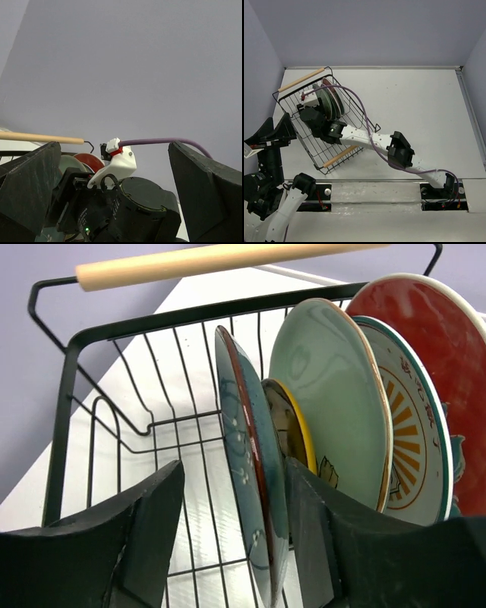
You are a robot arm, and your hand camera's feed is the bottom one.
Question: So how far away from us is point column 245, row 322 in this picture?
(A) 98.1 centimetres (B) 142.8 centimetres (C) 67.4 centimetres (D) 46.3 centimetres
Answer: D

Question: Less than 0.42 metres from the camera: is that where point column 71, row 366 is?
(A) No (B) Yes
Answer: B

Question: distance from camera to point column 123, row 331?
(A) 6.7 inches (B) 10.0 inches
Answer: B

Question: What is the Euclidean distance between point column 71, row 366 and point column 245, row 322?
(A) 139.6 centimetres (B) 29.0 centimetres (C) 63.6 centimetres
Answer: B

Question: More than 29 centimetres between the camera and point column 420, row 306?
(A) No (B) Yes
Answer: A

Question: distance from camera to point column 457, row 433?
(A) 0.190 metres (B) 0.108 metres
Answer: A

